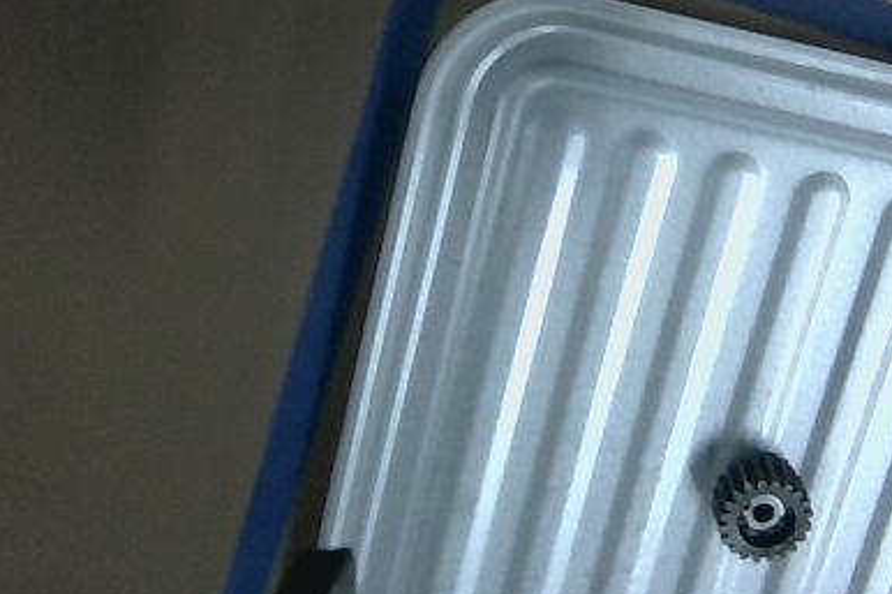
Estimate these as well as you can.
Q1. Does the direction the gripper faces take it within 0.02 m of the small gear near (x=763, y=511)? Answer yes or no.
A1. No

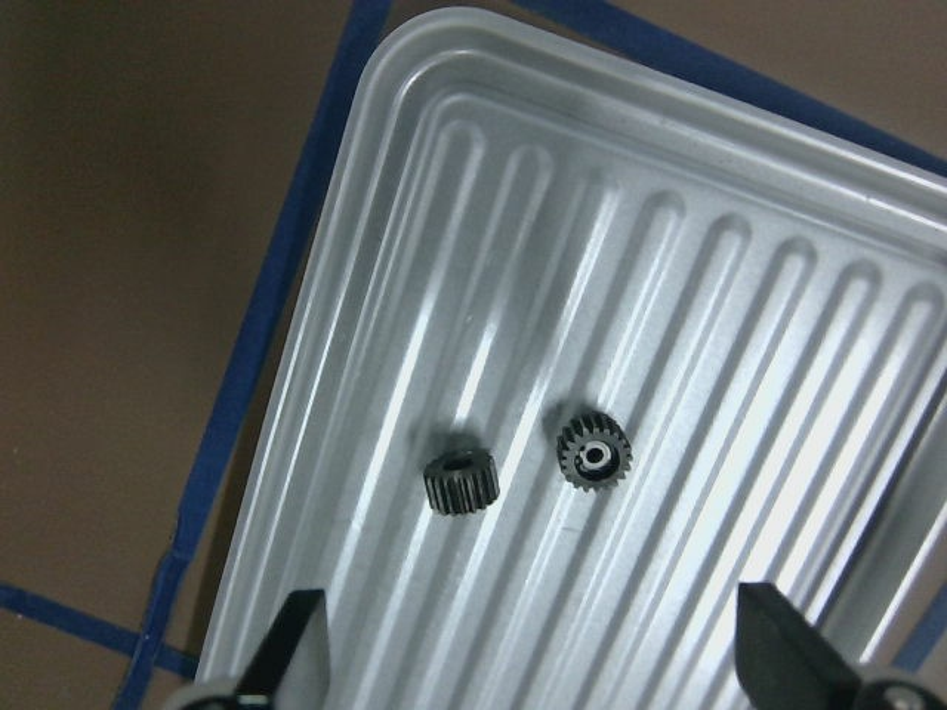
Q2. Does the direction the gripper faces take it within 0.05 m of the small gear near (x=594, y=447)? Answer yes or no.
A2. Yes

